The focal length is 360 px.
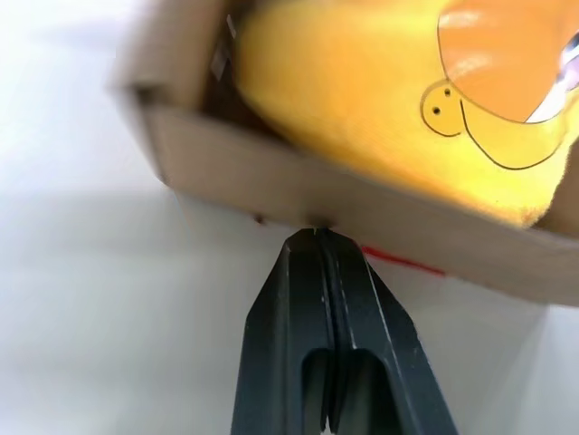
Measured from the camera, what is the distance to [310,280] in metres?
0.07

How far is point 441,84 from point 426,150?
0.060 ft

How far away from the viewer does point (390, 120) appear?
0.287 ft

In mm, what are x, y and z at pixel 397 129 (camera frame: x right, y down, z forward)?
(27, -22, 87)

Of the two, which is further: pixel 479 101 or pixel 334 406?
pixel 479 101

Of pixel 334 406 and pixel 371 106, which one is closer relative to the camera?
pixel 334 406

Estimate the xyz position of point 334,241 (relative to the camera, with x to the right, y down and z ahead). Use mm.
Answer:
(10, 5, 78)

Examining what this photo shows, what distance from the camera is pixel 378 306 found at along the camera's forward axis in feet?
0.21

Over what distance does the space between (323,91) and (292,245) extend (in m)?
0.04

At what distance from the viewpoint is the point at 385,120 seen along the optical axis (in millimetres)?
87

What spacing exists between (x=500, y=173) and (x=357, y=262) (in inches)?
1.98

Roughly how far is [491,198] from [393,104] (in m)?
0.04

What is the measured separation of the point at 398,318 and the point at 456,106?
0.192ft

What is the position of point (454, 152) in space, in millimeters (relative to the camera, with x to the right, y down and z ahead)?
(42, -17, 89)

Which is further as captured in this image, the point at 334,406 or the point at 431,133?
the point at 431,133

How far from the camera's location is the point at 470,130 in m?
0.09

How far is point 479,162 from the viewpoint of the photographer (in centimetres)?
9.1

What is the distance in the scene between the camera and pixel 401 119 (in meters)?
0.09

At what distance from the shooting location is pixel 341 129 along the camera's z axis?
0.09 meters

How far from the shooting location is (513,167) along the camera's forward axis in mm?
93
